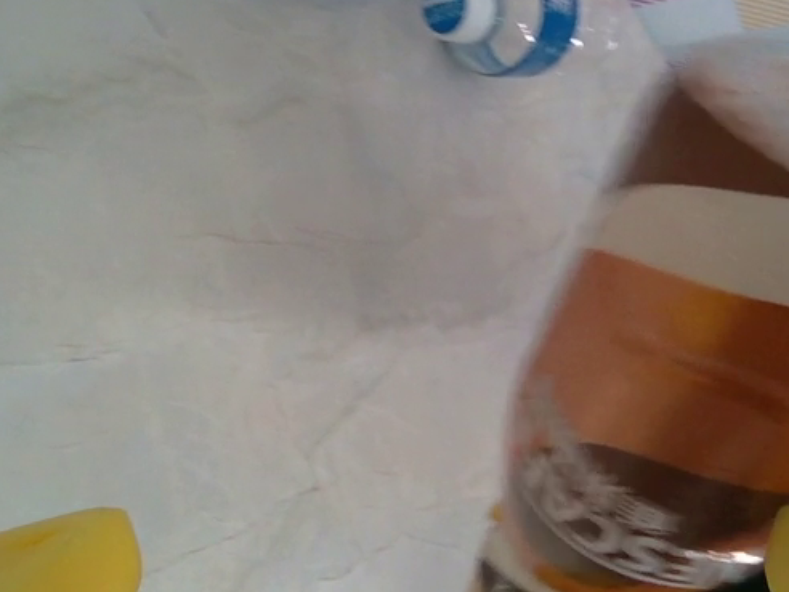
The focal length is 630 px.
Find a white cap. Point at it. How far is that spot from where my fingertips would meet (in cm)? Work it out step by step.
Where the fingertips would meet: at (451, 540), depth: about 9.3 cm
White cap: at (461, 4), depth: about 29.0 cm
Forward = object depth - fingertip depth = 29.0 - 9.3 = 19.7 cm
Right of the fingertips: about 0.6 cm
Down from the fingertips: about -17.3 cm
Total distance = sqrt(forward^2 + right^2 + down^2) = sqrt(19.7^2 + 0.6^2 + (-17.3)^2) = 26.2 cm
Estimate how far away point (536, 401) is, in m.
0.111
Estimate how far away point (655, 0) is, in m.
0.615
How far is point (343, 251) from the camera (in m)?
0.296
